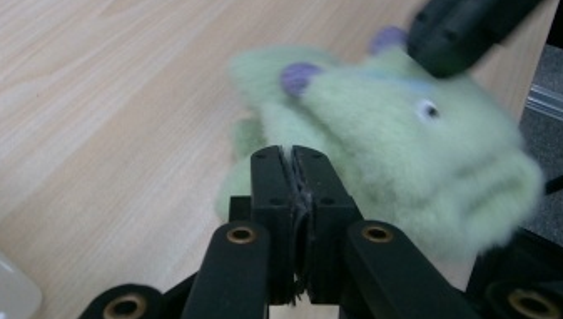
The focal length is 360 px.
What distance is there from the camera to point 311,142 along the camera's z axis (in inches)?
3.96

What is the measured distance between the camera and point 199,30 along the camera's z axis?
229 mm

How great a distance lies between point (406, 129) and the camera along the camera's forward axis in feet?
0.33

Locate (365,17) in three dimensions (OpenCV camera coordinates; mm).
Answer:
(55, -95, 244)

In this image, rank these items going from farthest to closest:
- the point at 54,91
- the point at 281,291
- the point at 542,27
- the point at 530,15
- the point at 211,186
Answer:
the point at 542,27 → the point at 54,91 → the point at 211,186 → the point at 530,15 → the point at 281,291

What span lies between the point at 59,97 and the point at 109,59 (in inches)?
1.48

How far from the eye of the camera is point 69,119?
0.621 ft

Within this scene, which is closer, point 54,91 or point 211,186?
point 211,186

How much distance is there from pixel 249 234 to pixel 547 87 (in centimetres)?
119.3

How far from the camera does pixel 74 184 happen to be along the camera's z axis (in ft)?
0.56

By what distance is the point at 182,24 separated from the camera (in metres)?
0.23

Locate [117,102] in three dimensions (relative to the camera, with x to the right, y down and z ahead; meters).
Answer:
(-0.092, -0.032, 0.197)

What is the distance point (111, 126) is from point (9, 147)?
52 millimetres

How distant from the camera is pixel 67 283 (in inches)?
5.87

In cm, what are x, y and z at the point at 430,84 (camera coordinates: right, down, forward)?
(4.8, -2.4, 12.0)

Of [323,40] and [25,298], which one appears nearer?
[25,298]

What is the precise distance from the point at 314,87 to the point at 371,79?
17 mm

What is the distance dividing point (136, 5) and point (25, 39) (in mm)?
72

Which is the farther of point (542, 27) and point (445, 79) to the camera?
point (542, 27)

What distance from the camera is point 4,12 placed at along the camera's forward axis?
227mm

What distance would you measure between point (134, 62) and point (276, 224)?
18.1cm

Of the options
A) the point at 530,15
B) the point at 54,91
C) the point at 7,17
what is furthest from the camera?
the point at 7,17

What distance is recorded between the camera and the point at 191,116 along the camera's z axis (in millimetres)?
196
